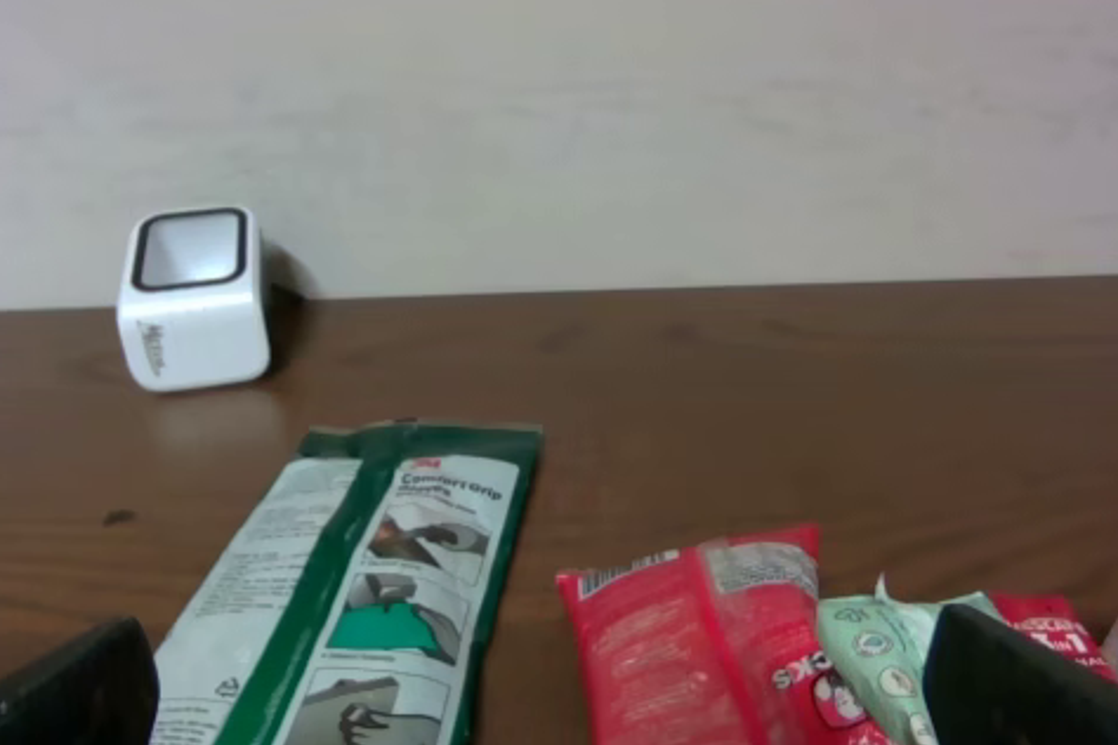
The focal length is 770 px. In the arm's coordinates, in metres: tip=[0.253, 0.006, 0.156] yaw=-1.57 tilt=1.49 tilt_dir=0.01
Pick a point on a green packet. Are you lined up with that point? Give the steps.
Green packet: pixel (317, 656)
Where the gripper would land if lowered straight down: below the picture
Offset right in the picture: about -0.088 m
Offset up in the picture: about 0.133 m
Picture right, in the arm's axes = (cos(yaw), sin(yaw)) = (cos(-1.57), sin(-1.57)) = (0.001, -1.000)
Picture up, in the arm's axes = (-sin(yaw), cos(yaw)) = (1.000, 0.001)
Move = offset right * picture right + offset up * picture up = -0.088 * (0.001, -1.000) + 0.133 * (1.000, 0.001) = (0.133, 0.088) m
Goal = tip + move = (0.253, 0.006) + (0.133, 0.088) = (0.386, 0.094) m
Distance to move = sqrt(0.133^2 + 0.088^2) = 0.159 m
Lined up (within 0.02 m)? 0.159 >= 0.02, so no
